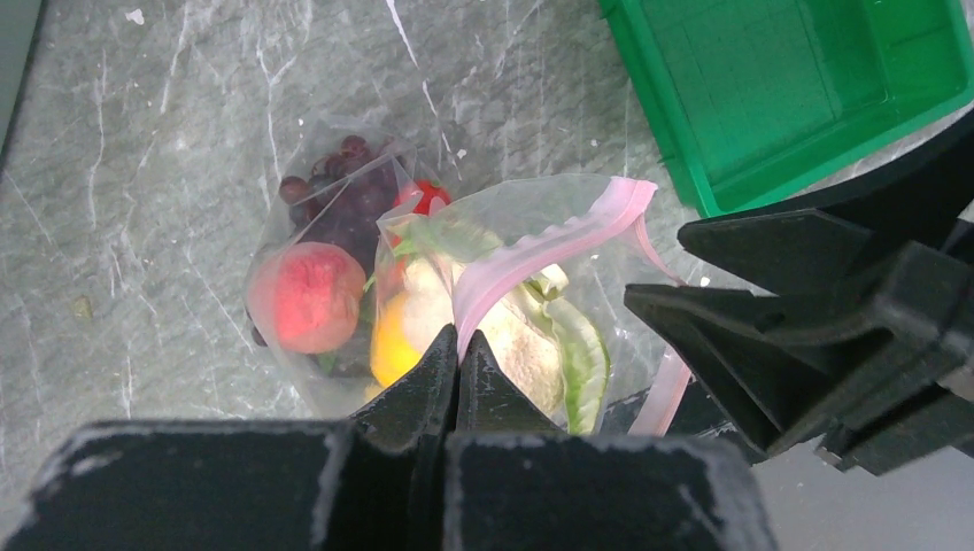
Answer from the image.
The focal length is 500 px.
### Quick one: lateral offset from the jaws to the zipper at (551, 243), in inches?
1.0 in to the right

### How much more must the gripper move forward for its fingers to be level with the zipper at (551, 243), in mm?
approx. 19 mm

